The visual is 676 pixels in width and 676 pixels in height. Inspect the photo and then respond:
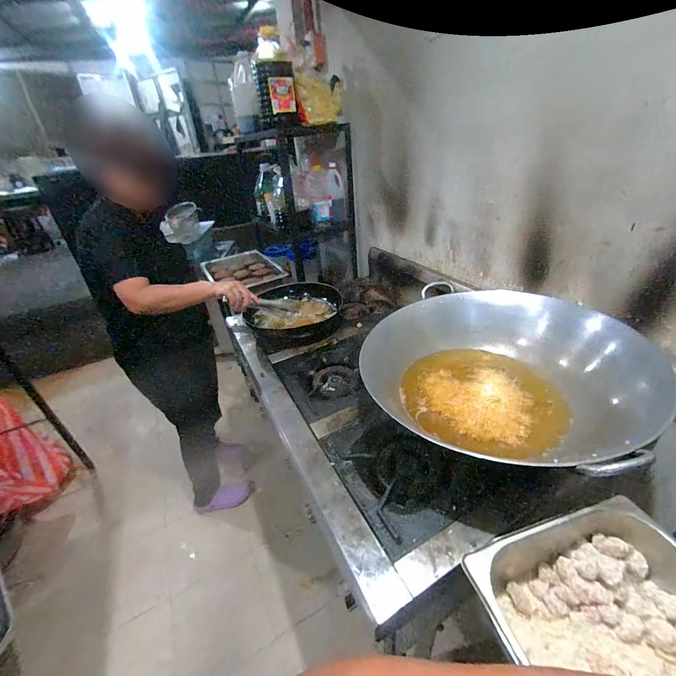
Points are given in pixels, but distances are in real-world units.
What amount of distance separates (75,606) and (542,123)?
7.081ft

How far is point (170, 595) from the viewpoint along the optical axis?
3.985 feet

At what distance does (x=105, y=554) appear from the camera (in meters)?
1.348

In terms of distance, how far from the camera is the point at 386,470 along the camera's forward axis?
65.0cm

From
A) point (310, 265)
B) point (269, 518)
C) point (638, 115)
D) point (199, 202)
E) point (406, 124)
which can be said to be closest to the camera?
point (638, 115)

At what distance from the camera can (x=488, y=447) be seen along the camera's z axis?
62.6cm

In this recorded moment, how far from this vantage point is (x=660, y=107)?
1.817 ft

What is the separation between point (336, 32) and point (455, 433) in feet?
5.013

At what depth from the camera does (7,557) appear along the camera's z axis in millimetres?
1319

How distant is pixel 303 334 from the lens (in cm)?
111.9

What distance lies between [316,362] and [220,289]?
36.1cm

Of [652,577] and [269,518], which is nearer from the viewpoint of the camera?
[652,577]

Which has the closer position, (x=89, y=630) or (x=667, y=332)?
(x=667, y=332)

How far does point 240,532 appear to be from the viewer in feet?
4.466

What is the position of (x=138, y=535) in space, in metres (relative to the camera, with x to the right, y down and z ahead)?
(-0.860, 0.853, 1.388)

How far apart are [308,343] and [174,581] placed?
1.082 metres

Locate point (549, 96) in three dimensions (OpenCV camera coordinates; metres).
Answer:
(0.464, -0.529, 0.705)

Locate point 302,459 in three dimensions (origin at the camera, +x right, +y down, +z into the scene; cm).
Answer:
(-7.7, 25.8, 68.4)

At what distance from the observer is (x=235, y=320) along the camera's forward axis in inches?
50.67

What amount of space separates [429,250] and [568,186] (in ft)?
1.607

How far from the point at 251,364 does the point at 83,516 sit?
121.2cm

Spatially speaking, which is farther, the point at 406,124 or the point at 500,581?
the point at 406,124

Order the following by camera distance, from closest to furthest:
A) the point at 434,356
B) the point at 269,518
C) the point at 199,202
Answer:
the point at 434,356
the point at 269,518
the point at 199,202
